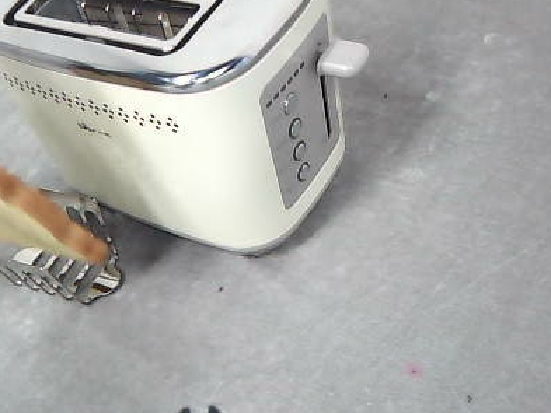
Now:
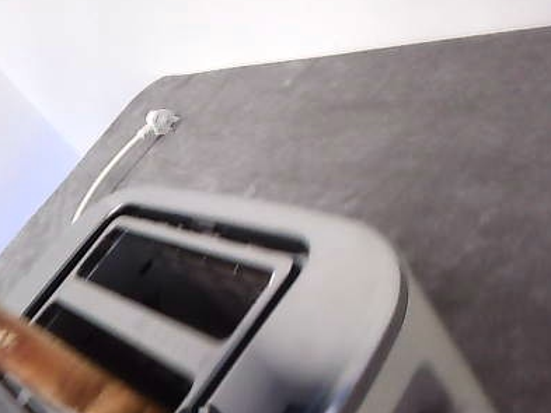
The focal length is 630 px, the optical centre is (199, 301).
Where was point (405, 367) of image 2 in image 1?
[317, 7]
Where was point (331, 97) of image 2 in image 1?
out of view
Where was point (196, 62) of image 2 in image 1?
out of view
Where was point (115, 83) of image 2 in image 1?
out of view
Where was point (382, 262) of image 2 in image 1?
out of view
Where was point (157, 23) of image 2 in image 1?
out of view
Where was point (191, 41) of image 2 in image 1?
out of view
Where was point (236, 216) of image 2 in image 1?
out of view
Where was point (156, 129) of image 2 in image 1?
out of view
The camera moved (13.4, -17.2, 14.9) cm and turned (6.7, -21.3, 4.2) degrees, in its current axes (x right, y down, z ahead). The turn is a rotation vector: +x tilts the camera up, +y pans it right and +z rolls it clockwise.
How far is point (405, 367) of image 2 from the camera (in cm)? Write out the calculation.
Same point in image 1: (317, 7)
Lens distortion: small
Without the rotation = (317, 7) rotated by (-6.7, 21.3, -4.2) degrees = (554, 41)
Disparity in y = 41 − 367 = -326 px
Pixels from centre = 41 − 301 = -260 px
Depth = (focal length × move down − pixels from centre × move ahead) ÷ disparity = (630 × (-17.2) − (-260) × 14.9) ÷ (-326) = (-10836 − (-3874)) ÷ (-326) = -6962 ÷ (-326) = 21.4 cm
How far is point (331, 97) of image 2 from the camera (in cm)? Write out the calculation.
Same point in image 1: out of view, so can't triangulate
Depth by eye ≈ 66.5 cm
